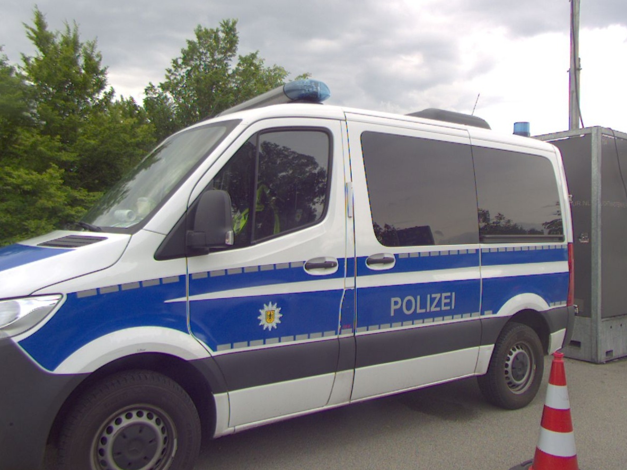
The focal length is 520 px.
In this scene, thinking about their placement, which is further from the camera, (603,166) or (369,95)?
(603,166)

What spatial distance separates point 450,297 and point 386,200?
37.0 inches

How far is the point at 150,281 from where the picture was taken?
8.86ft

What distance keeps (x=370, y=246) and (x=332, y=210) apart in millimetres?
382

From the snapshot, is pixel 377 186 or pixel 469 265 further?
pixel 469 265

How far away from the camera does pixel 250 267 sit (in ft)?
9.97

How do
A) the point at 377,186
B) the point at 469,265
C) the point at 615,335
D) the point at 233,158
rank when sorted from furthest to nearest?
the point at 615,335
the point at 233,158
the point at 469,265
the point at 377,186

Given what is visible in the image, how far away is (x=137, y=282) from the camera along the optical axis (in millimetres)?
2649

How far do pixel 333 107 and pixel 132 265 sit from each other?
65.6 inches

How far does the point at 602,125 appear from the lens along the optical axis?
6.28m

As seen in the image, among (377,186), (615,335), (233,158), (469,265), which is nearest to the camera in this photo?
(377,186)

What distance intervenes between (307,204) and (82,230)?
142cm

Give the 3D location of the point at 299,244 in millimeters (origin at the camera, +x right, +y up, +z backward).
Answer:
(-90, -52, -3239)

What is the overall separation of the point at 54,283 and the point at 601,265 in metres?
6.15

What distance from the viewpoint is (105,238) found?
266 cm

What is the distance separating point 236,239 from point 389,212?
1.75 m

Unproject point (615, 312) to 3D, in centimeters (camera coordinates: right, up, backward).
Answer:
(384, -96, -673)

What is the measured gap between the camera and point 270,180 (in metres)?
4.58

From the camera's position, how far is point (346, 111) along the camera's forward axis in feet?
11.6

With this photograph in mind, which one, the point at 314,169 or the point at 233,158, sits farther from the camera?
the point at 233,158

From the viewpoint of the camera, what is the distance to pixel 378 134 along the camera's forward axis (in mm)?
3605

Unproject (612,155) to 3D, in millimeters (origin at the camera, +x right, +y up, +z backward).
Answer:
(3722, 952, -6544)

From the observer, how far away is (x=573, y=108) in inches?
273
